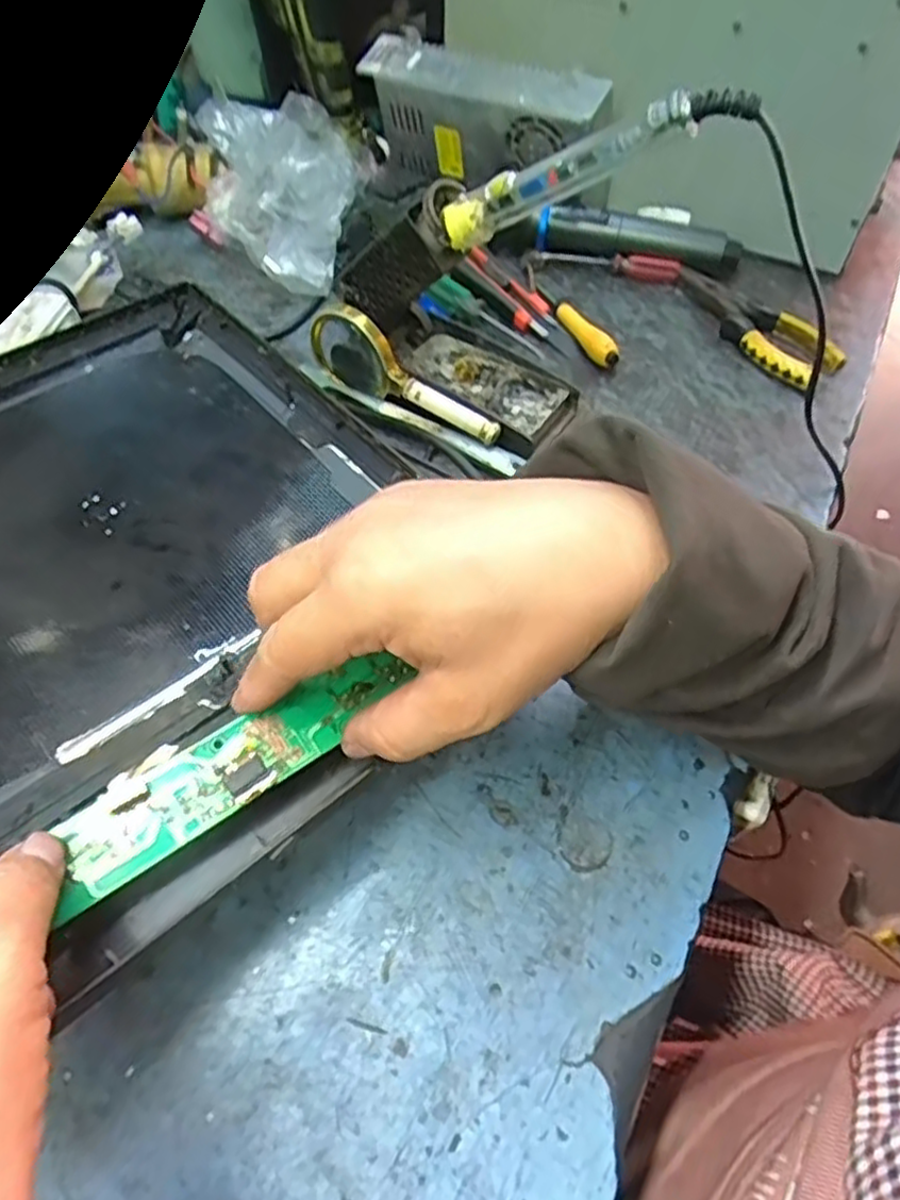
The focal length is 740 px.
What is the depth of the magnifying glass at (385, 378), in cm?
48.0
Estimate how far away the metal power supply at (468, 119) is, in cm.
63.1
